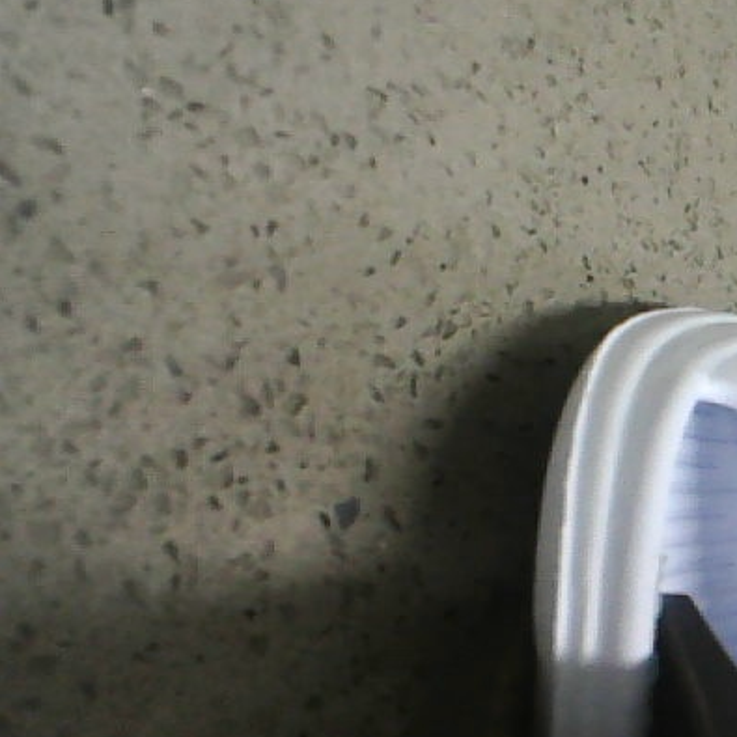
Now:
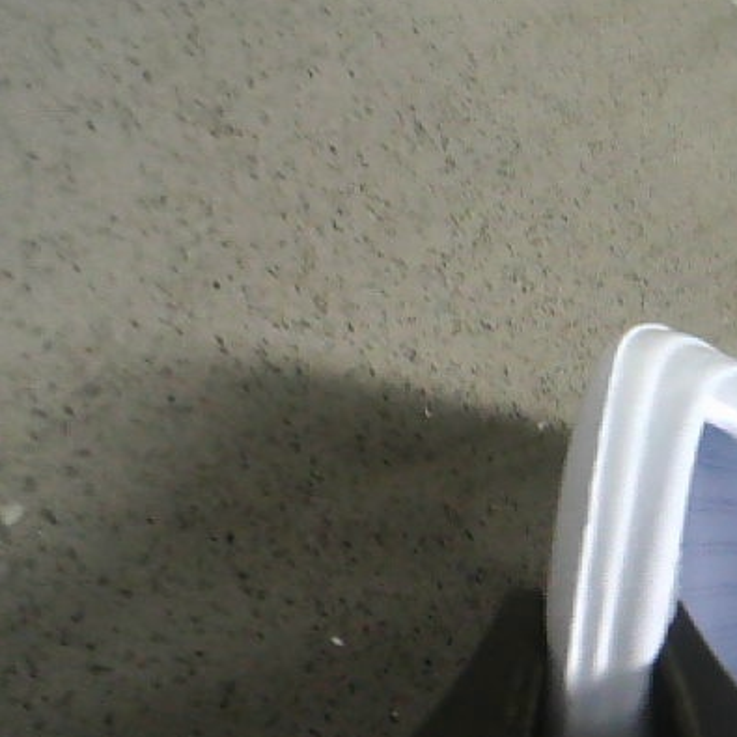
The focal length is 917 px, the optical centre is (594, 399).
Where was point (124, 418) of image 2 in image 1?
[478, 372]
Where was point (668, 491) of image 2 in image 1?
moved
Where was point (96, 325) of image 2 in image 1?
[451, 232]
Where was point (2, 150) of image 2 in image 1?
out of view
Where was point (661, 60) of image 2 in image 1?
out of view
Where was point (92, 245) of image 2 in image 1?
[451, 110]
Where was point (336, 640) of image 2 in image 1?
hidden
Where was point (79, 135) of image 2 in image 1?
out of view
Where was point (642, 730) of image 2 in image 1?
on the gripper
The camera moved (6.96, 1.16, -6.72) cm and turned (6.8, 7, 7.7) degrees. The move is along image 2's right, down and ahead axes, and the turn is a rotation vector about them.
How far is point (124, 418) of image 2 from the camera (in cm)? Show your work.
Same point in image 1: (478, 372)
Lens distortion: small
Corrected for the turn = (478, 372) rotated by (-6.8, -7, -7.7) degrees = (366, 505)
Disparity in x = 366 - 124 = 242 px
Pixels from centre = 366 - 594 = -228 px
Depth = (focal length * move right - pixels from centre * move ahead) / disparity = (917 * 6.96 - (-228) * (-6.72)) / 242 = (6382.32 - 1532.16) / 242 = 4850.16 / 242 = 20.0 cm
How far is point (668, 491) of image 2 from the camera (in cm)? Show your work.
Same point in image 1: it moved, so can't triangulate
Depth by eye ~ 10.9 cm
